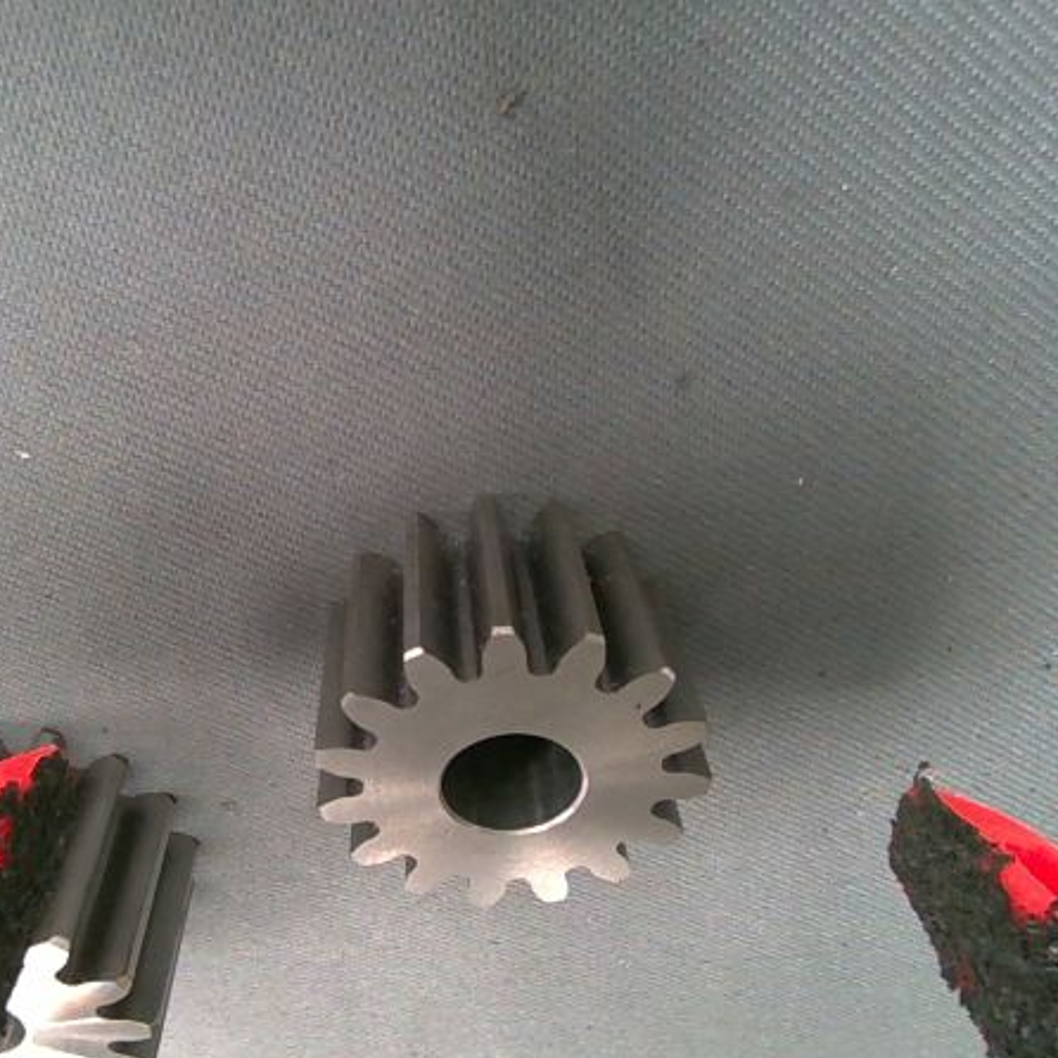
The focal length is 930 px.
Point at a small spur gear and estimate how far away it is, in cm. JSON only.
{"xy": [485, 772], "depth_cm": 10.6}
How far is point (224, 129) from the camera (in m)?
0.09
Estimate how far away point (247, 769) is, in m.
0.14
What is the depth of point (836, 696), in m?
0.13
